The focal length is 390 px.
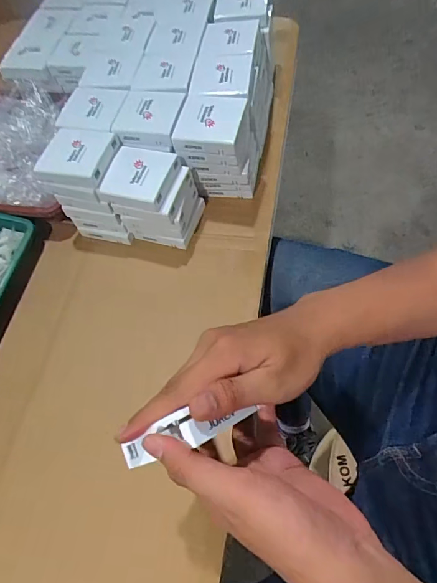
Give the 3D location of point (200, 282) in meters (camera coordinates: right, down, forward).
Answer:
(-0.026, -0.013, 0.570)

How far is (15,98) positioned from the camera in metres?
0.663

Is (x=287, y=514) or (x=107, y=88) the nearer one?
(x=287, y=514)

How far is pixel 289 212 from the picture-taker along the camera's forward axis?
4.897ft

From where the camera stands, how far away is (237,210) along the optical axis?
0.602m

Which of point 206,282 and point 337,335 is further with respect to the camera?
point 206,282

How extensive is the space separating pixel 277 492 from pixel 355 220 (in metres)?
1.442

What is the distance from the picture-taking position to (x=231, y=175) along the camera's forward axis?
0.556 meters

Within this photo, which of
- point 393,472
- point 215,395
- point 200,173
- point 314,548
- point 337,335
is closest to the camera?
point 314,548

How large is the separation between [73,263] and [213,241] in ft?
0.673

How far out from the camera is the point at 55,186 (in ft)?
1.706

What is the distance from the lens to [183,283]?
56.9 cm

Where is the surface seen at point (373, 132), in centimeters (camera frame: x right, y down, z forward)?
(66.9, -68.8, 170.0)

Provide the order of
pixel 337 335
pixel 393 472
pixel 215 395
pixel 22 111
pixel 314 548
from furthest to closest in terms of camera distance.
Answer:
1. pixel 22 111
2. pixel 393 472
3. pixel 337 335
4. pixel 215 395
5. pixel 314 548

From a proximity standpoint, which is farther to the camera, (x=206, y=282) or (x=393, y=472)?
(x=206, y=282)

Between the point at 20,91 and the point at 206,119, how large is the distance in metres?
0.367

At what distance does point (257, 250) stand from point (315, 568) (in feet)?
1.347

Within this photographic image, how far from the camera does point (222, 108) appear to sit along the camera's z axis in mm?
515

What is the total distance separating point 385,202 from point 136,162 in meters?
1.295

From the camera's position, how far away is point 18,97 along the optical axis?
2.173 ft

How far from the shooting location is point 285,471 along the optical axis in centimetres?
27.8

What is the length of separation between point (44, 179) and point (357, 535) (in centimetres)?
51.0

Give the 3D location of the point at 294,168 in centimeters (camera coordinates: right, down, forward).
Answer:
(30.7, -49.9, 159.5)
